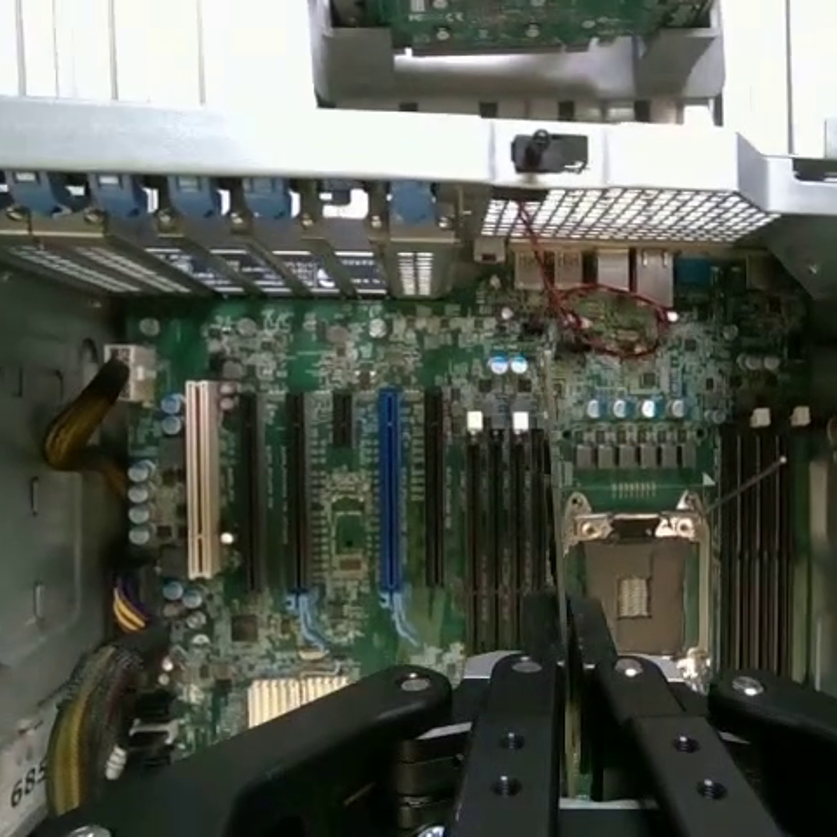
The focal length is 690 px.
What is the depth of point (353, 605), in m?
0.321
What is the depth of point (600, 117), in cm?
35.2
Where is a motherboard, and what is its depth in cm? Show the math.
Position in the image: (363, 475)
Edge pixels: (129, 531), (718, 480)
Size in pixels = √((718 - 129)² + (531 - 480)²) = 591 px
Physical size ≈ 27.5 cm
Depth = focal length × physical size / size in pixels = 690 × 27.5 / 591 = 32.1 cm
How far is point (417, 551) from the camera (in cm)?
32.4
